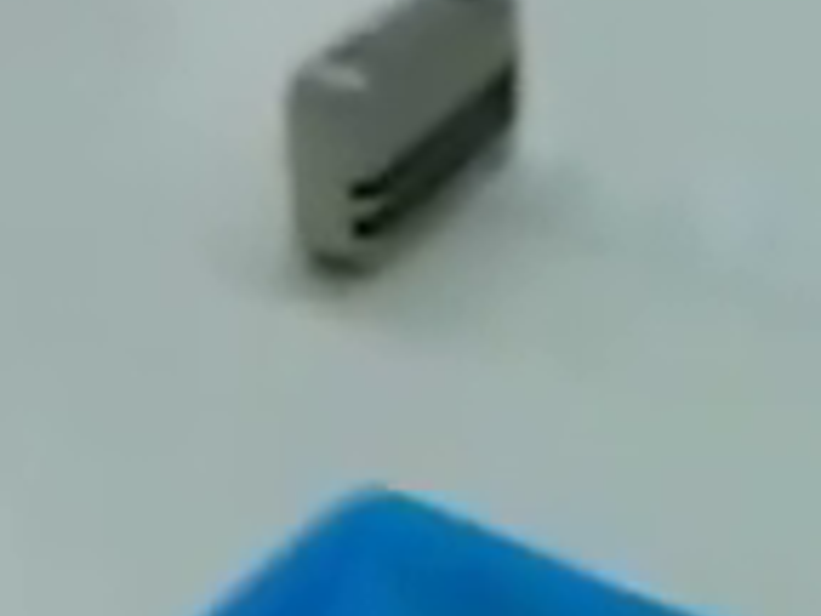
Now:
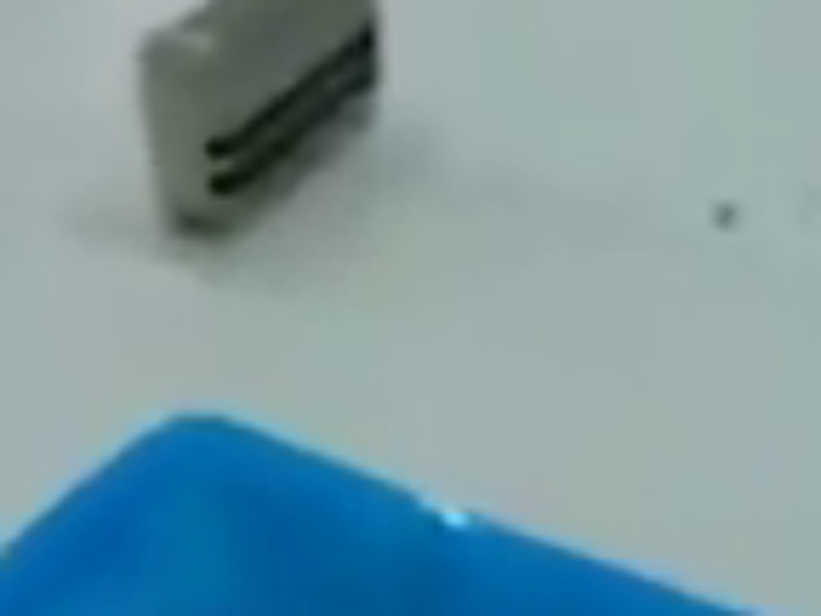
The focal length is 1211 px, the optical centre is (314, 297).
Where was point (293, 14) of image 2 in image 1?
[438, 51]
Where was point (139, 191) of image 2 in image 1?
[276, 228]
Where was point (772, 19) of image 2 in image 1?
out of view
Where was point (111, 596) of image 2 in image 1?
out of view
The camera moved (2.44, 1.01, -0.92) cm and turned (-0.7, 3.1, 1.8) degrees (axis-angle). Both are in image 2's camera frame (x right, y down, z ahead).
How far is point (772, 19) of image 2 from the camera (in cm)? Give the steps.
In image 1: out of view, so can't triangulate
Depth: about 56.2 cm
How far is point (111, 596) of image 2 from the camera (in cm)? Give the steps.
In image 1: out of view, so can't triangulate
Depth: about 21.6 cm
